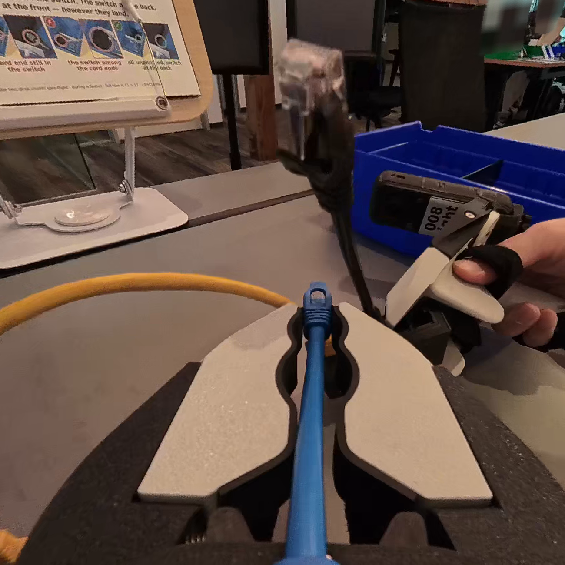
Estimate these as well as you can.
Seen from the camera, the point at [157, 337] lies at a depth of 0.31 metres.
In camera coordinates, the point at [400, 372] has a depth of 0.09 metres.
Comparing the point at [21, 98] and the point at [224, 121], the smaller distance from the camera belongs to the point at [21, 98].
